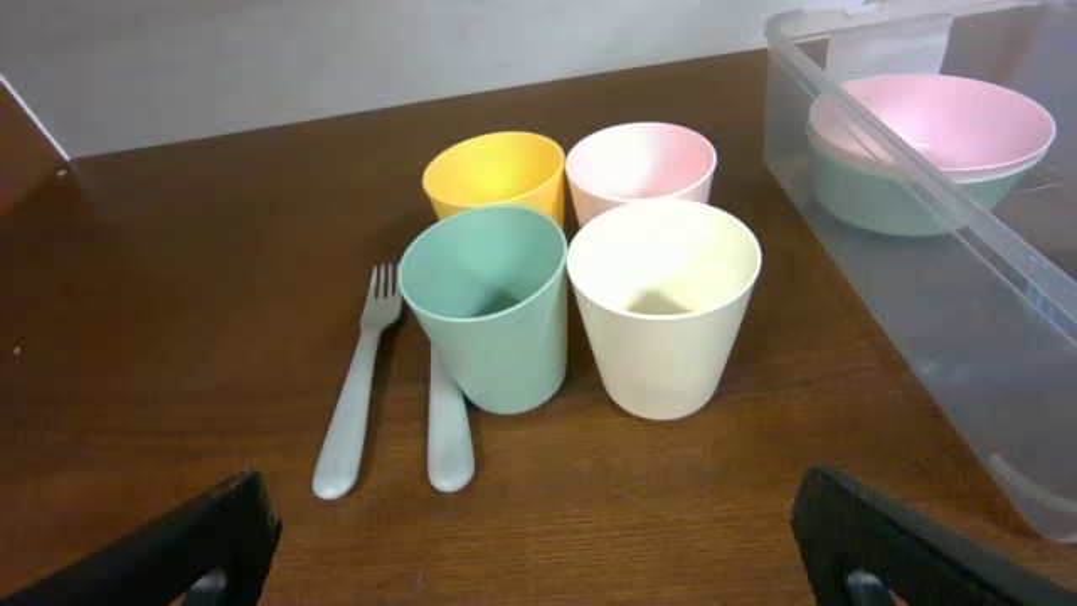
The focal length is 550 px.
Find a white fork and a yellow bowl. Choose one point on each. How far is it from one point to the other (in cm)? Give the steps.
White fork: at (342, 446), depth ≈ 27.2 cm
Yellow bowl: at (502, 167), depth ≈ 33.0 cm
Difference in the image plane ≈ 17.1 cm
Depth difference = 33.0 − 27.2 = 5.8 cm
Distance = √(difference in the image plane² + depth difference²) = √(17.1² + 5.8²) = 18.1 cm
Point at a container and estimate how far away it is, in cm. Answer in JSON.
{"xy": [966, 288], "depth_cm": 21.3}
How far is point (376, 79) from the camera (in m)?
0.580
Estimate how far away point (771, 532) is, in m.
0.221
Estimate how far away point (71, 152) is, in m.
0.627
